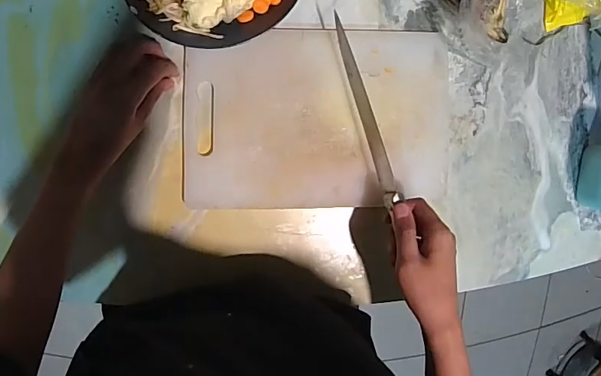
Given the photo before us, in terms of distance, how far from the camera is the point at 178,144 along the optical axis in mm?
480

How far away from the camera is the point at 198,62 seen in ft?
1.53

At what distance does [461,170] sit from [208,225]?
29.8cm

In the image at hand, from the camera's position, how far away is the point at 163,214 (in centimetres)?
49.2

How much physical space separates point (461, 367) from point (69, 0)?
56.3cm

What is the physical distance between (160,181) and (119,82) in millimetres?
123

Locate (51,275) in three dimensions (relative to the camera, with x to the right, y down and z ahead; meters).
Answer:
(-0.222, 0.092, 0.383)

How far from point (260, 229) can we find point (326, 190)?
8.1 centimetres

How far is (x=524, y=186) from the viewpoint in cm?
55.5

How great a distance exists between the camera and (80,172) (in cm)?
40.1

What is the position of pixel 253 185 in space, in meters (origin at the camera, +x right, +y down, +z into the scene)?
(-0.049, -0.003, 0.485)

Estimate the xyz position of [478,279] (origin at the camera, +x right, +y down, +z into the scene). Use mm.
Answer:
(232, 126, 565)

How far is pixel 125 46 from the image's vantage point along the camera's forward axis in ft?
1.36

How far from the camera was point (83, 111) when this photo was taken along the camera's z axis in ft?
1.31

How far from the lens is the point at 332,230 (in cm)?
51.4

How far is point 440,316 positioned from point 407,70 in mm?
263

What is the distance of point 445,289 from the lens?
417 mm
